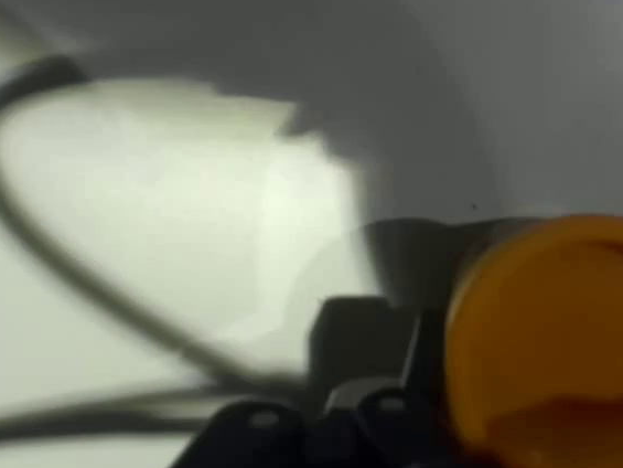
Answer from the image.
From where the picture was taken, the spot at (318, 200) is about 189 mm away.
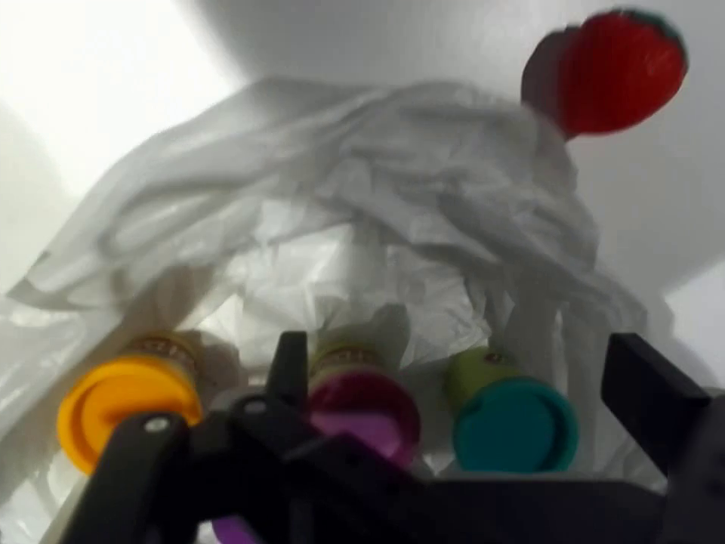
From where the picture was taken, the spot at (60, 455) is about 258 mm away.
